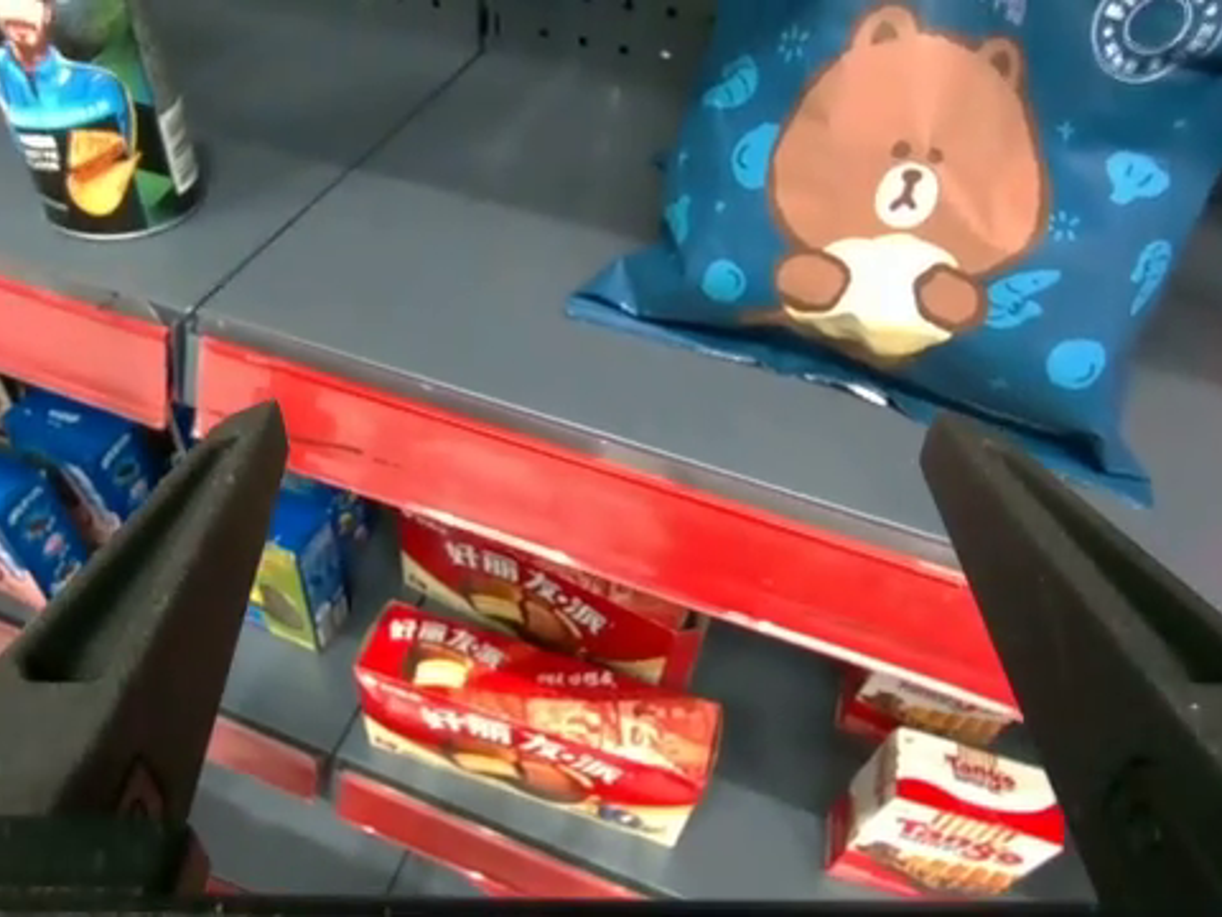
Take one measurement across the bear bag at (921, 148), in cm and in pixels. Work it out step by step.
Physical size ~ 15.5 cm
Endpoints: (703, 75), (1185, 238)
Size in the image = sqrt((1185 - 703)**2 + (238 - 75)**2) = 509 px
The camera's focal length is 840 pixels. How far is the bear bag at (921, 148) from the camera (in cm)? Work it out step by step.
Distance from the camera = focal length * physical size / size in the image = 840 * 15.5 / 509 = 25.6 cm
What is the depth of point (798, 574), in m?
0.264
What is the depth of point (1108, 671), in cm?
8.0
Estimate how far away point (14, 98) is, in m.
0.303
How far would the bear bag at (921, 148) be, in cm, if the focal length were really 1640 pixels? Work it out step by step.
Distance from the camera = focal length * physical size / size in the image = 1640 * 15.5 / 509 = 49.9 cm
